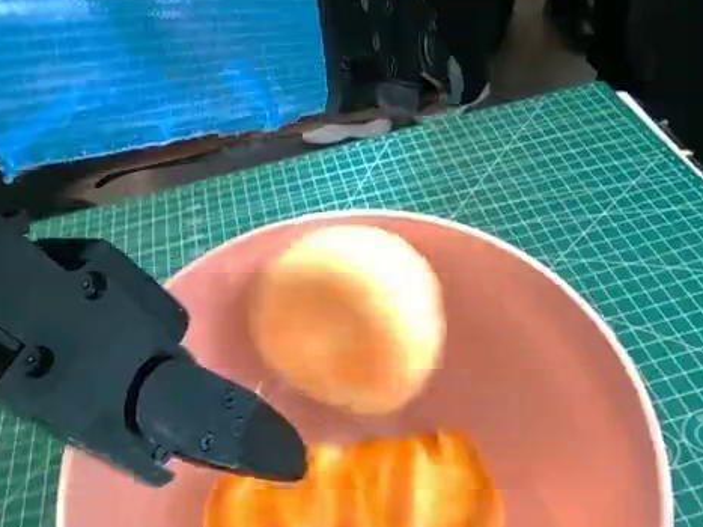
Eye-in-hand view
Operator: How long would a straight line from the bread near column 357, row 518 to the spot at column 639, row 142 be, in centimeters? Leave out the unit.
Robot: 32.3
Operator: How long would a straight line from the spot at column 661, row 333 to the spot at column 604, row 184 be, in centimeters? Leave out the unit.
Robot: 11.2
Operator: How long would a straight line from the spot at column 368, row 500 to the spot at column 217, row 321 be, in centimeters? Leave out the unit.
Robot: 9.6
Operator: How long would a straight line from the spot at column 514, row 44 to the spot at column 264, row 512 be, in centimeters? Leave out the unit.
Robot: 169.2
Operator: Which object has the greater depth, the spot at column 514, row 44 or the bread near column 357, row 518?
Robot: spot at column 514, row 44
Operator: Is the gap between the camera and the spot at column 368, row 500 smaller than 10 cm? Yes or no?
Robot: No
